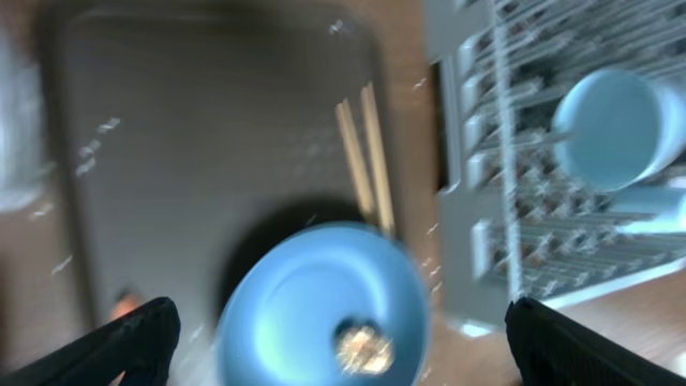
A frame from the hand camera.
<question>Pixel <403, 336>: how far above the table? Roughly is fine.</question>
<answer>3 cm</answer>
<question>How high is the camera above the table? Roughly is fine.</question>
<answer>33 cm</answer>
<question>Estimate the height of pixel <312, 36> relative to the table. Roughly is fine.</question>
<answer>0 cm</answer>
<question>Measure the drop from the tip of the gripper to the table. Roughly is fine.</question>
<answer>25 cm</answer>
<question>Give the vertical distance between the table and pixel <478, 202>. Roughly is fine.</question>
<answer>6 cm</answer>
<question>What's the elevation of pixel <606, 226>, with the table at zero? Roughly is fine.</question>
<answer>3 cm</answer>
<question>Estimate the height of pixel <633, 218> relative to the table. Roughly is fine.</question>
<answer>6 cm</answer>
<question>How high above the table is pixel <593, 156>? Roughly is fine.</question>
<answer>11 cm</answer>
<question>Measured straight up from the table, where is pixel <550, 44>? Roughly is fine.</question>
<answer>8 cm</answer>
